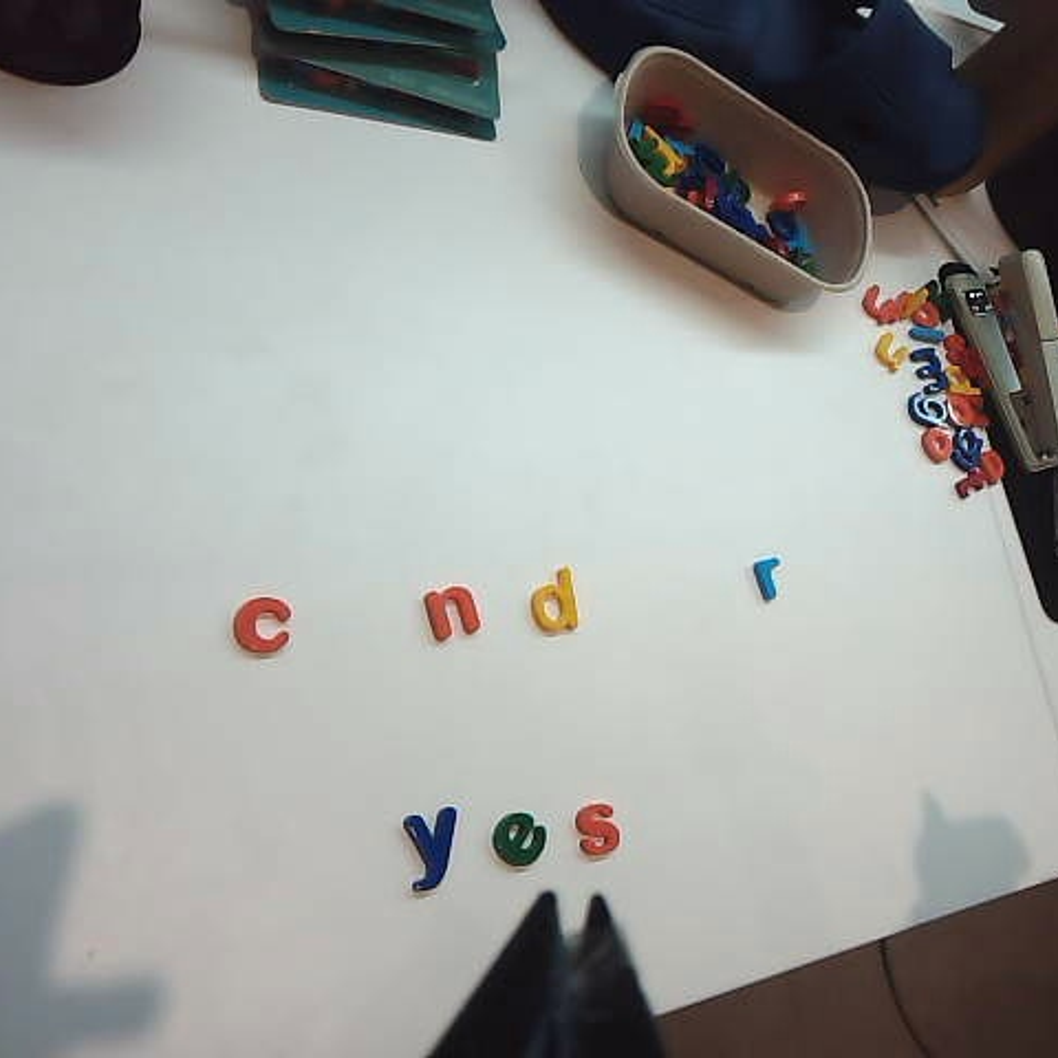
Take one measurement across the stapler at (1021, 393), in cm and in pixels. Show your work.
True size: about 14.1 cm
Opposite edges: (995, 285), (1039, 467)
Size in pixels = sqrt((1039 - 995)^2 + (467 - 285)^2) = 187 px
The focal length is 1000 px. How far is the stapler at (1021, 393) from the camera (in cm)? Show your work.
Depth = focal length * true size / size in pixels = 1000 * 14.1 / 187 = 75.4 cm
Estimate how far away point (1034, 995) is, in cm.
157.1
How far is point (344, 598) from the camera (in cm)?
45.7
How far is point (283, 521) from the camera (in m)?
0.45
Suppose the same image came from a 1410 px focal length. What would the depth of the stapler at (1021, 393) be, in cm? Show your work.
Depth = focal length * true size / size in pixels = 1410 * 14.1 / 187 = 106.3 cm
